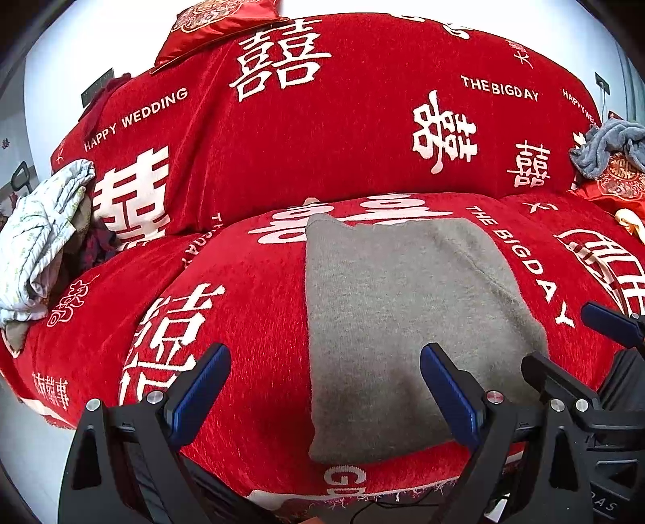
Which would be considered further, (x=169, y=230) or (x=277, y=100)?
(x=169, y=230)

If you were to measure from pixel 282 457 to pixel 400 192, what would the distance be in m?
0.573

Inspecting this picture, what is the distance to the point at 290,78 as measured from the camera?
0.437 meters

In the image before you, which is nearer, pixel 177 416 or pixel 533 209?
pixel 177 416

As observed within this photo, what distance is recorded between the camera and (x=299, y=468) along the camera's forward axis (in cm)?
16.6

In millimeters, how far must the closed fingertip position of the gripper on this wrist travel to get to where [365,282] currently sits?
91

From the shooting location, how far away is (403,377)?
0.142 metres

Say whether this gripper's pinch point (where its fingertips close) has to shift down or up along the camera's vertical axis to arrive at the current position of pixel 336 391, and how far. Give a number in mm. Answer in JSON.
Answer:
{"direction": "down", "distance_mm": 38}

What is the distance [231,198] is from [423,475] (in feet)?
2.066

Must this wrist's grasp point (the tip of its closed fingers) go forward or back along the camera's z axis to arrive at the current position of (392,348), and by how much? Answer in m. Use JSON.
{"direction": "forward", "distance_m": 0.027}

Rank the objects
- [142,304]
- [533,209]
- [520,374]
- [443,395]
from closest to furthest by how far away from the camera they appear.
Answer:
1. [443,395]
2. [520,374]
3. [142,304]
4. [533,209]

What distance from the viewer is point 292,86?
44.3 cm

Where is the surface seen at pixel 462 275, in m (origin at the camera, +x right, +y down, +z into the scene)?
(0.127, 0.000, 0.204)

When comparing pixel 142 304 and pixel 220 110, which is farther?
pixel 220 110

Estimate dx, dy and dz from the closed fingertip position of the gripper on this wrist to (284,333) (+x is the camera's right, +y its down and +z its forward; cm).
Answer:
(-4.1, 2.5, 11.3)

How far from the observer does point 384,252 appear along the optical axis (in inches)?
9.75

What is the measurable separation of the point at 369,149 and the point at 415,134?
0.116 m

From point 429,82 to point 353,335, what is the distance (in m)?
0.622

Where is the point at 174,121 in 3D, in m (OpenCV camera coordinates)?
(-0.411, -0.419, 0.490)

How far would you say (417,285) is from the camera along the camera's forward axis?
205 millimetres

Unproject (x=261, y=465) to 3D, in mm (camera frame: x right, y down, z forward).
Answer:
(-56, 168, 167)

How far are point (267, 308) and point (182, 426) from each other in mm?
215

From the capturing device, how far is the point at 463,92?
1.442ft

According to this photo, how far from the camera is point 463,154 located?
485 mm

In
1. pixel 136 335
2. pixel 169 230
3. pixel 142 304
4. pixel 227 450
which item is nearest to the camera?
pixel 227 450

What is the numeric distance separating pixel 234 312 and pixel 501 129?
76.3cm

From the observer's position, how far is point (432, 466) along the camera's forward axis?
0.153 m
